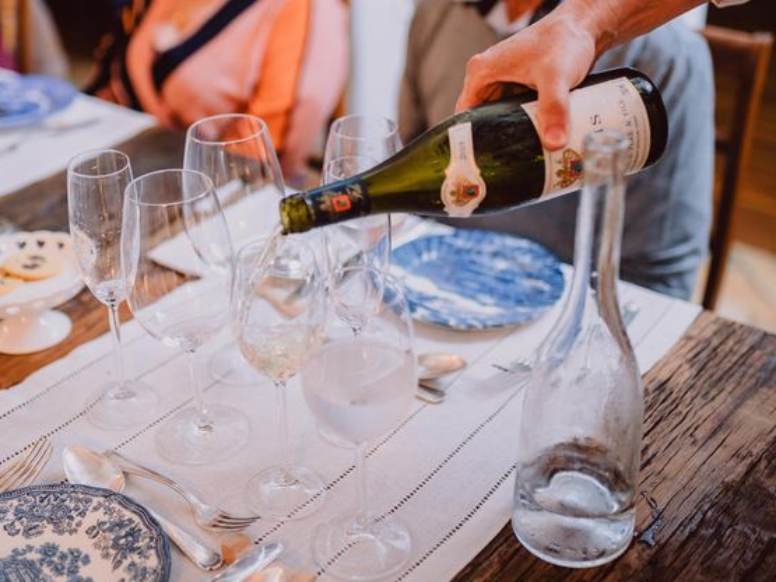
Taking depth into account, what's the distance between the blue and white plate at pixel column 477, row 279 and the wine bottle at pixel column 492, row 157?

~24 centimetres

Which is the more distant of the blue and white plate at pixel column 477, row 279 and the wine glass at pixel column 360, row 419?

the blue and white plate

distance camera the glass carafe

~99 centimetres

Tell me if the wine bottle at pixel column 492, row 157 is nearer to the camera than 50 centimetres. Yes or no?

no

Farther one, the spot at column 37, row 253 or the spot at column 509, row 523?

the spot at column 37, row 253

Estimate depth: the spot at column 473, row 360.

~119 centimetres

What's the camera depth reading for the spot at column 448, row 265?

~132 centimetres

